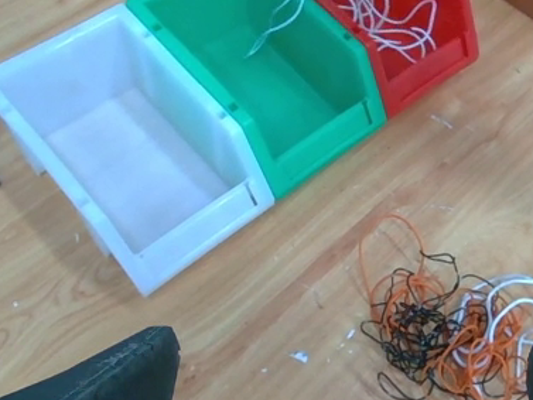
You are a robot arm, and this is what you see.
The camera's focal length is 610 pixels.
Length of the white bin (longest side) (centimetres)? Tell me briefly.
18.5cm end to end.
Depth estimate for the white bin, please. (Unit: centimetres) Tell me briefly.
Roughly 49.7cm from the viewpoint.
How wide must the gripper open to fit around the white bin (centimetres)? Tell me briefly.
Around 11.8cm, I'd say.
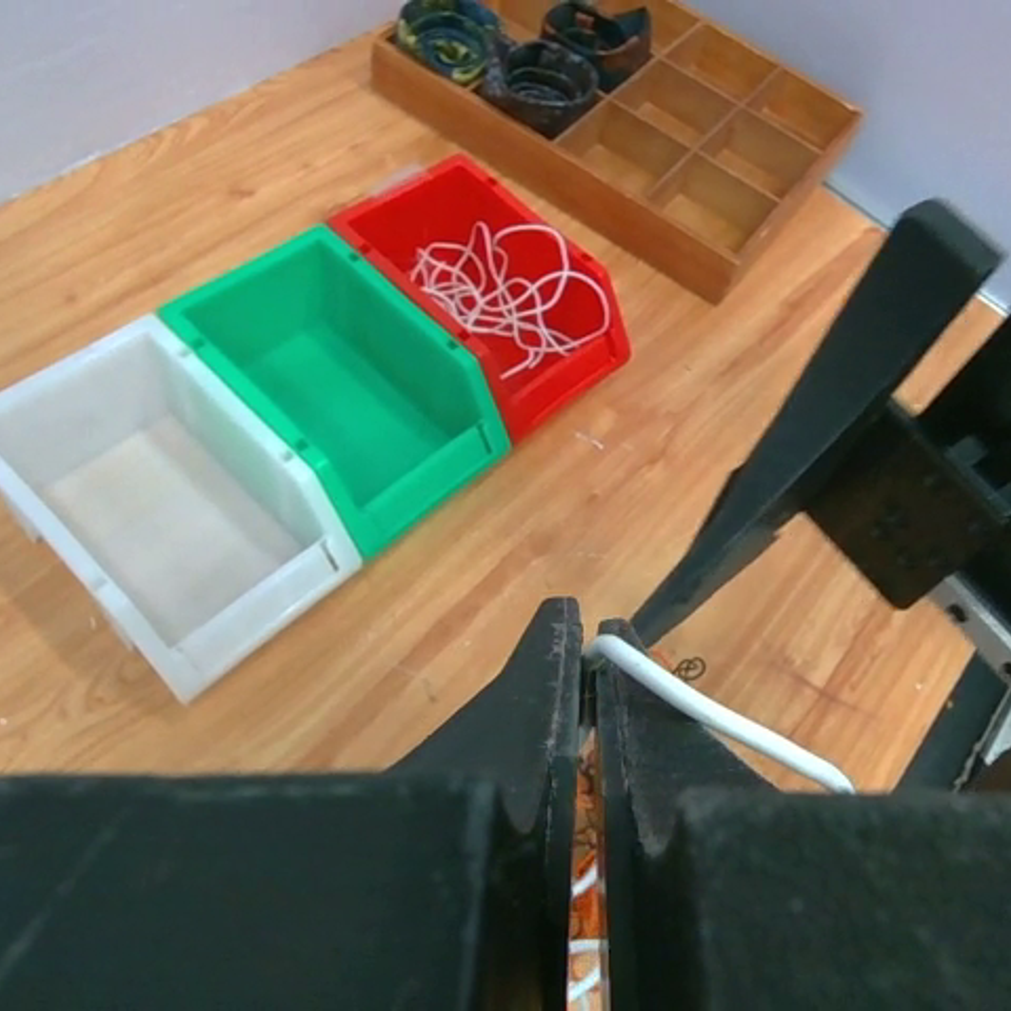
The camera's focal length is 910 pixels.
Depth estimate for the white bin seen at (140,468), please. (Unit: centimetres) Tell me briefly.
Roughly 54.7cm from the viewpoint.
